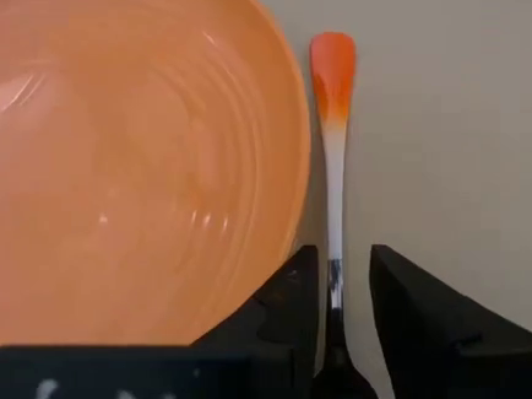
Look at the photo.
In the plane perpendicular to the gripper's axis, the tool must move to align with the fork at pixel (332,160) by 0.002 m left and 0.022 m up.
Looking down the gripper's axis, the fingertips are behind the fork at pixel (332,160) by 0.036 m.
